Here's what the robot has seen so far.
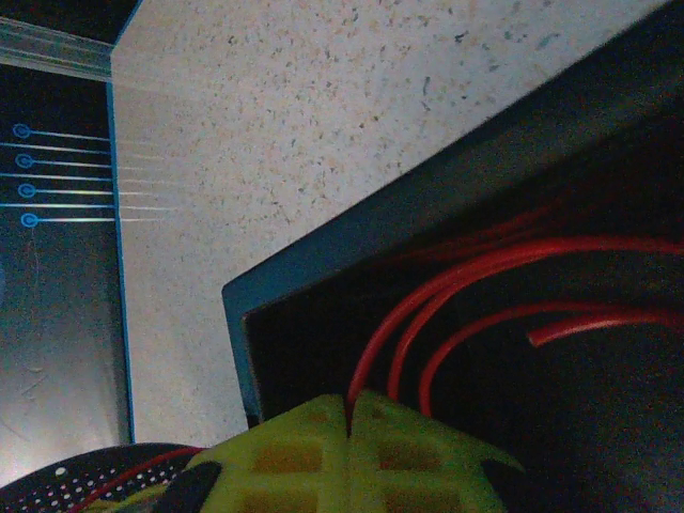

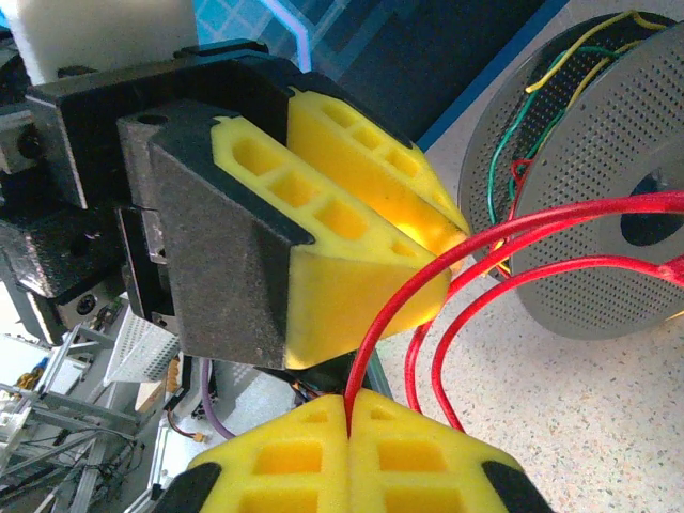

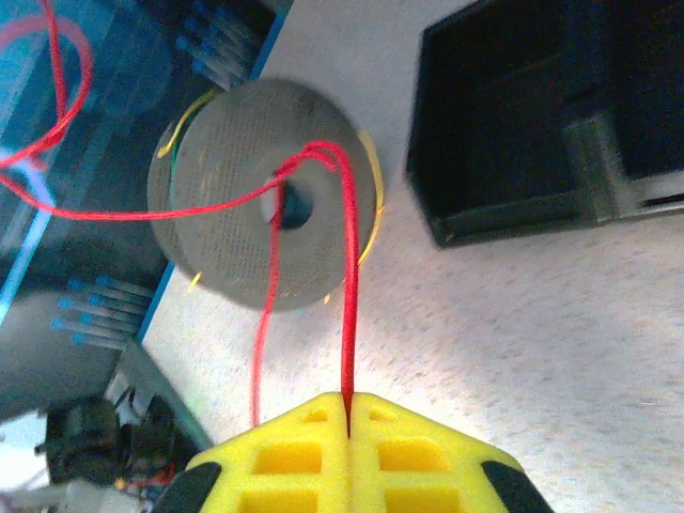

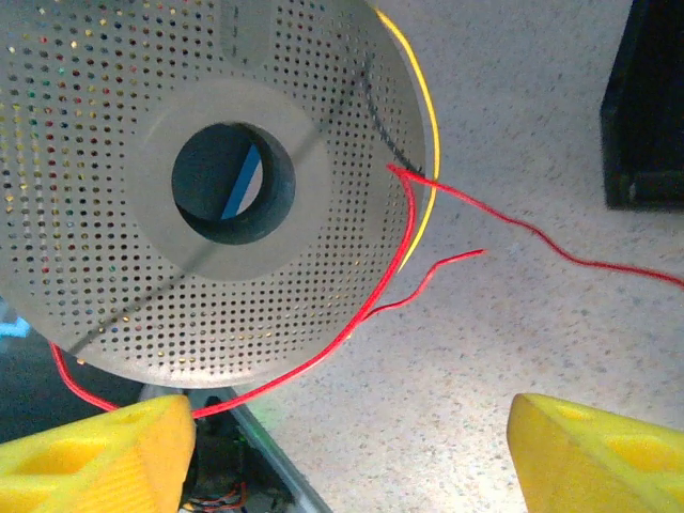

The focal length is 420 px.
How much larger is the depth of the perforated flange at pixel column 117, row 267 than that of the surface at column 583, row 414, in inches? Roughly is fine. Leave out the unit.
4
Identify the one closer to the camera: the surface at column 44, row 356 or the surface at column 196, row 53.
surface at column 196, row 53
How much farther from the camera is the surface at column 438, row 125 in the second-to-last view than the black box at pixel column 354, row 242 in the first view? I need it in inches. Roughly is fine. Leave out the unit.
10
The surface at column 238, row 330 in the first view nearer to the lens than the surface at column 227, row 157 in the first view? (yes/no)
yes
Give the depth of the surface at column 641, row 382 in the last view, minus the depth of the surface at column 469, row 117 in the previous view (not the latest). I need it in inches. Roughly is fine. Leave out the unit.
-5
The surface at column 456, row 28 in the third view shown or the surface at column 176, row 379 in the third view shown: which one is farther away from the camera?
surface at column 176, row 379 in the third view shown
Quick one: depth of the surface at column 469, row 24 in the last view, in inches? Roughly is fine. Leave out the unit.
17
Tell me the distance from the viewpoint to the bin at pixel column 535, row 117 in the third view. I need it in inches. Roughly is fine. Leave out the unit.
13
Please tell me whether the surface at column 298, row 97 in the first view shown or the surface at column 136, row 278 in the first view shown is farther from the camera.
surface at column 136, row 278 in the first view shown
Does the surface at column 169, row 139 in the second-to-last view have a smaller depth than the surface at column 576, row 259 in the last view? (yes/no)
no
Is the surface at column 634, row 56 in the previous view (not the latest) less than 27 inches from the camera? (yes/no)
yes
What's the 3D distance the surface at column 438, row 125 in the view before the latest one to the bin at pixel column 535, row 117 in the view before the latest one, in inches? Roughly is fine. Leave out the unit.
3
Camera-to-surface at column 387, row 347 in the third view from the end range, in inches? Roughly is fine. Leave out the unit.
20
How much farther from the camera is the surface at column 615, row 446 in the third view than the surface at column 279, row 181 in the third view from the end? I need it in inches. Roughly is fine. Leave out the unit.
6
